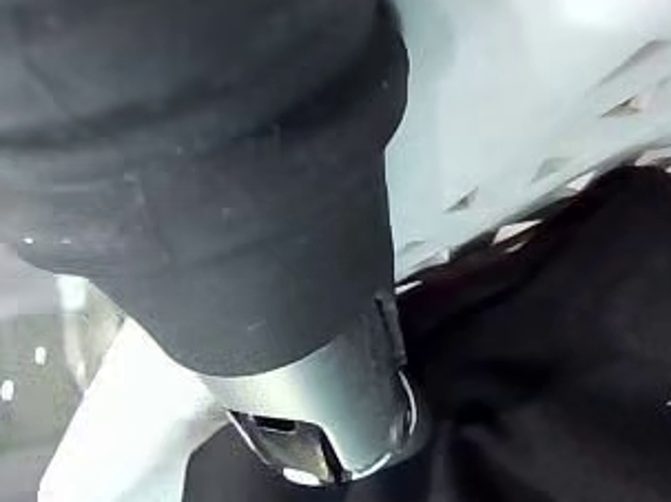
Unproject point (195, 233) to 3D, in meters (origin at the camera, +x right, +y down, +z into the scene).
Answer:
(-0.013, -0.002, 0.064)

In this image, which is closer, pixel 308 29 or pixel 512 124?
pixel 308 29

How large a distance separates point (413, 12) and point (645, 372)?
0.07 meters

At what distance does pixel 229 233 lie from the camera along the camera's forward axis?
6.4 centimetres

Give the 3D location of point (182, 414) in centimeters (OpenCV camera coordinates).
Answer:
(-3.0, 3.2, 13.4)

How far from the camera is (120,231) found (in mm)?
63

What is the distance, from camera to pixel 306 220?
2.56 inches

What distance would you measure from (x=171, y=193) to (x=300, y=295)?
0.66 inches

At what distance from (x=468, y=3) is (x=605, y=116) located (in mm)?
32

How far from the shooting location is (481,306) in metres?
0.12

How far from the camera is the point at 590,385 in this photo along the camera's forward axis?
104mm

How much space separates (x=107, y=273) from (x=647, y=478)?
0.08 meters

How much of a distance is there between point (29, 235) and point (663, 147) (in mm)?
100

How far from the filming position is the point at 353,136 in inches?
2.47

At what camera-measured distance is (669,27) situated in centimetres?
7.4

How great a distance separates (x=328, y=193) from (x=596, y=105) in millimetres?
41

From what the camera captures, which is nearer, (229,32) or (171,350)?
(229,32)

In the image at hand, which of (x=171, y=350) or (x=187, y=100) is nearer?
(x=187, y=100)

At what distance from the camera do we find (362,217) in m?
0.07

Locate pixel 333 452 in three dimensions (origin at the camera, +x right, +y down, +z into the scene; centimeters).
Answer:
(0.0, 2.9, 9.6)

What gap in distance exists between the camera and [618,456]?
96 millimetres
